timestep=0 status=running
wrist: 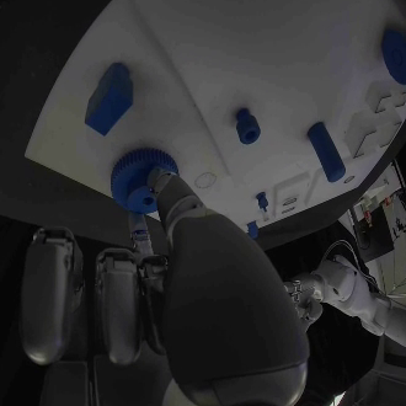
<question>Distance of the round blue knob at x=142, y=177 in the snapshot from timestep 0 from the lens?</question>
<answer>129 mm</answer>
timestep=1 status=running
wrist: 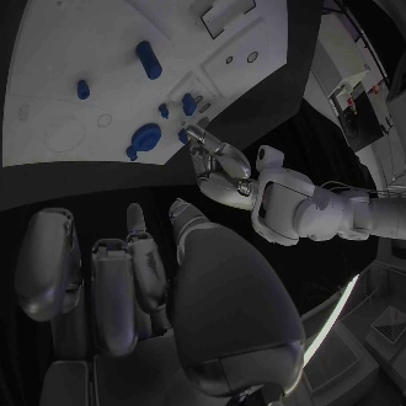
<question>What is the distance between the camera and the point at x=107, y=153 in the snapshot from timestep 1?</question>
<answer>280 mm</answer>
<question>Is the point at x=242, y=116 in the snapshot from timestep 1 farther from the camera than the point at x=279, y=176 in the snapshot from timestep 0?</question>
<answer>yes</answer>
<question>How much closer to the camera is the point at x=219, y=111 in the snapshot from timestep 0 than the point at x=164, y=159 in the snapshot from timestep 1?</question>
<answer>355 mm</answer>
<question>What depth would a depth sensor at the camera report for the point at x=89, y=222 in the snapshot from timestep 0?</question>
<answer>189 mm</answer>
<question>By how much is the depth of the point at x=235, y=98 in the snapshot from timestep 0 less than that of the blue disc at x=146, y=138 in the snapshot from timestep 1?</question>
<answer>208 mm</answer>
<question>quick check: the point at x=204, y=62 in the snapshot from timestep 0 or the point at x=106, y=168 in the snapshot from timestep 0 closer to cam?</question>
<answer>the point at x=204, y=62 in the snapshot from timestep 0</answer>
